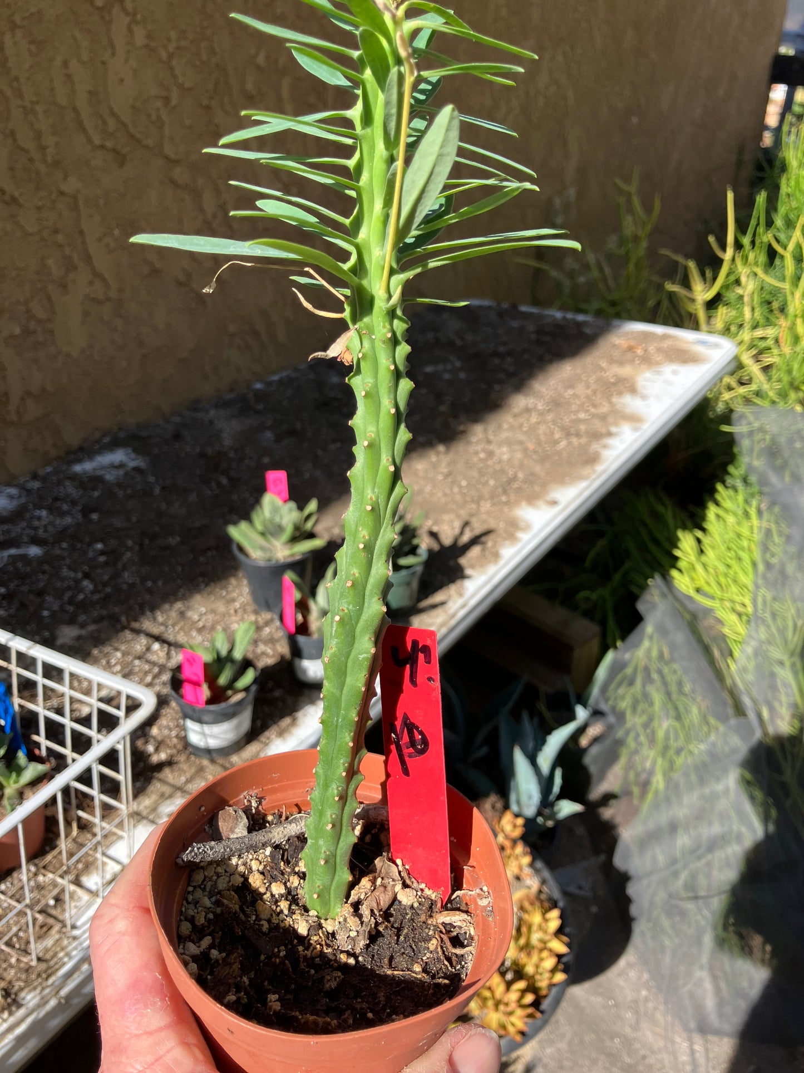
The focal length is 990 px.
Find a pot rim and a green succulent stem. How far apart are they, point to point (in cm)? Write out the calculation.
Pot rim: pixel (364, 1032), depth ≈ 27.2 cm
Green succulent stem: pixel (361, 514), depth ≈ 26.4 cm
Gap in the image plane ≈ 14.2 cm
Depth gap = 27.2 - 26.4 = 0.8 cm
Straight-line distance = sqrt(gap in the image plane^2 + depth gap^2) = sqrt(14.2^2 + 0.8^2) = 14.2 cm
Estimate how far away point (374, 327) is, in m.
0.26
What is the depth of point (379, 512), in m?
0.27
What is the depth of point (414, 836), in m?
0.32
